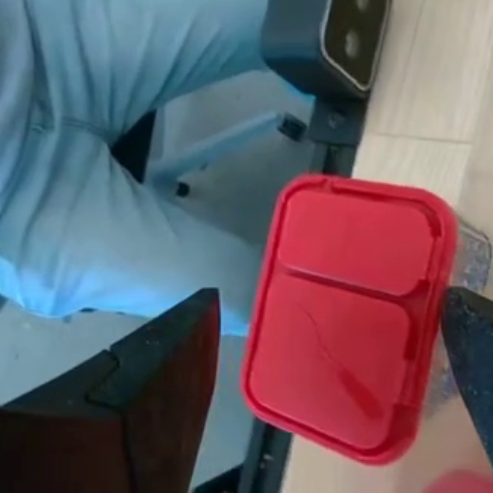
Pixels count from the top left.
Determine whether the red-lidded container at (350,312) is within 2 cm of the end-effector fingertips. Yes.
